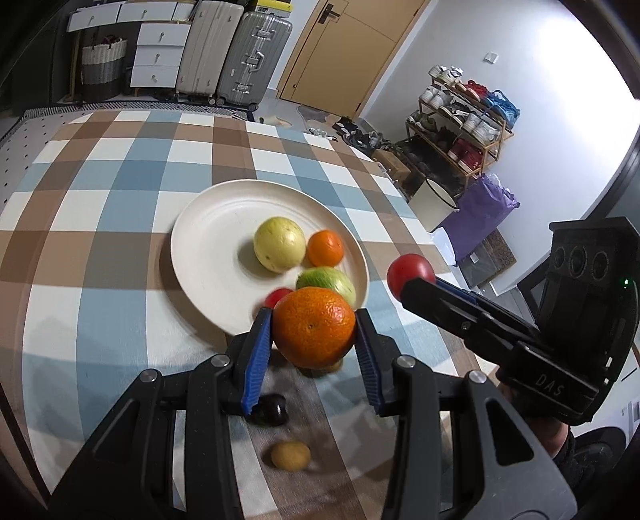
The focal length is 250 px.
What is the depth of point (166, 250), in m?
0.202
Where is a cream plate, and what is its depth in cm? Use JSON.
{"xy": [212, 240], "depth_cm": 22.6}
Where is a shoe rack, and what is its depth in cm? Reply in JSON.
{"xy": [460, 116], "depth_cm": 114.5}
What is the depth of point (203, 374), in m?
0.070
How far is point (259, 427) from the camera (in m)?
0.144
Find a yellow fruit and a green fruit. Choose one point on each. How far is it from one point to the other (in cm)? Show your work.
Yellow fruit: at (279, 244), depth ≈ 20.7 cm
Green fruit: at (330, 280), depth ≈ 19.7 cm
Offset across the image ≈ 5.2 cm
Depth offset = 20.7 - 19.7 = 1.0 cm
Straight-line distance = √(offset across the image² + depth offset²) = √(5.2² + 1.0²) = 5.3 cm
